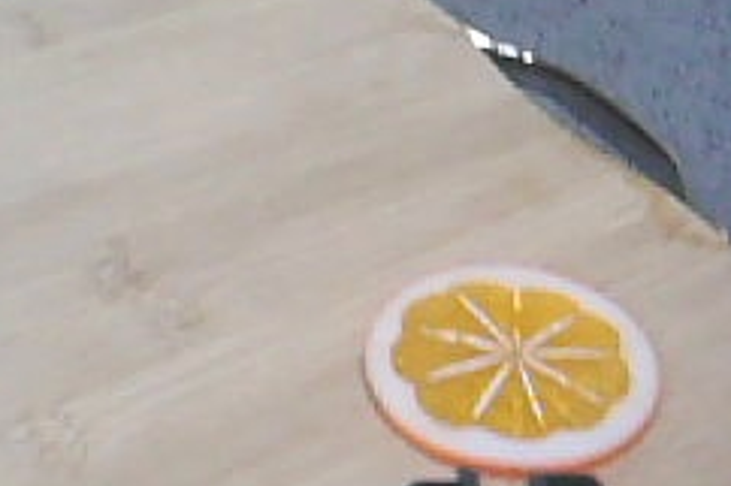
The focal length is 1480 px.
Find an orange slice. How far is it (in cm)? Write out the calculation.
Position in the image: (502, 366)
Edges: (367, 371), (656, 371)
Span in the image = 656 − 367 = 289 px
Actual span ≈ 5.7 cm
Distance = focal length × actual span ÷ span in the image = 1480 × 5.7 ÷ 289 = 29.2 cm
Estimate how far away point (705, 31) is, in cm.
43.1
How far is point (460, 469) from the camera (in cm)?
27.5
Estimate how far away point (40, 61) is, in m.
0.370
